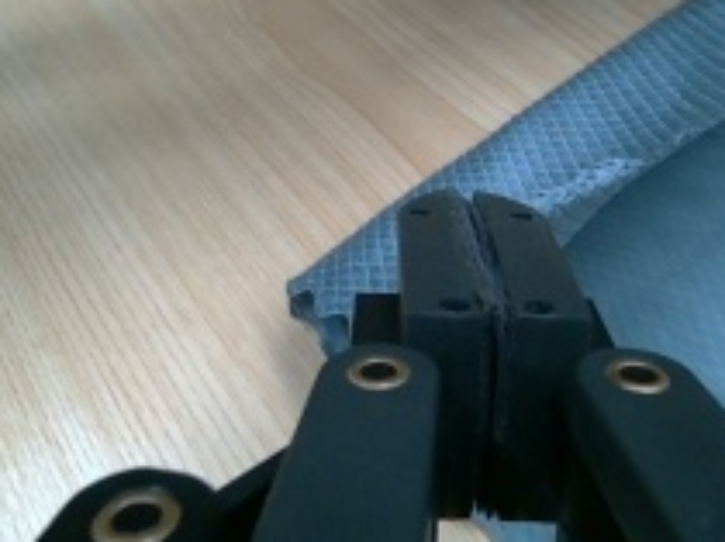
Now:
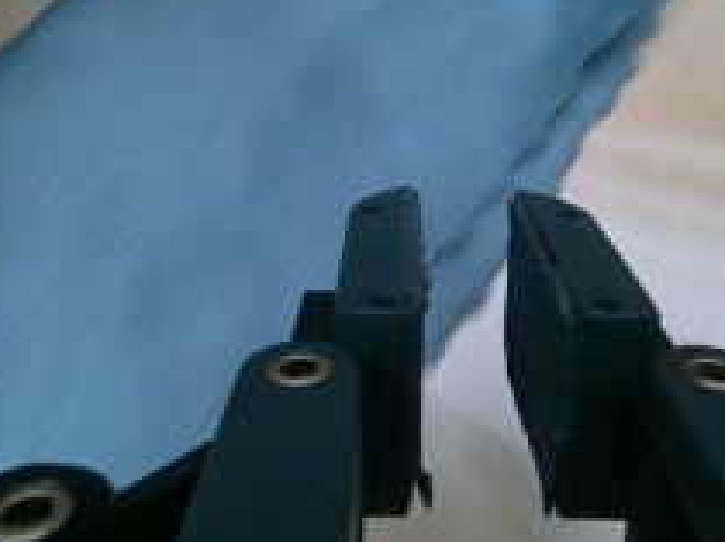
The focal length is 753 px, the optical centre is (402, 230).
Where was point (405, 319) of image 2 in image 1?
on the gripper
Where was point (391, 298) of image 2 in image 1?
on the gripper
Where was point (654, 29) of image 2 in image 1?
out of view
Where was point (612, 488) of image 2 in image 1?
on the gripper
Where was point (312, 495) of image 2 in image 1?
on the gripper
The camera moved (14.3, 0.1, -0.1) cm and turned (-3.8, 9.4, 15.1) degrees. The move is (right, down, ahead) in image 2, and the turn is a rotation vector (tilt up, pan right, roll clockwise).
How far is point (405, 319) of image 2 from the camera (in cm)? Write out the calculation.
Same point in image 1: it moves with the camera, so can't triangulate
Depth by eye: about 7.3 cm
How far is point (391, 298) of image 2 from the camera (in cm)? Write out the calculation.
Same point in image 1: it moves with the camera, so can't triangulate
Depth by eye: about 7.5 cm
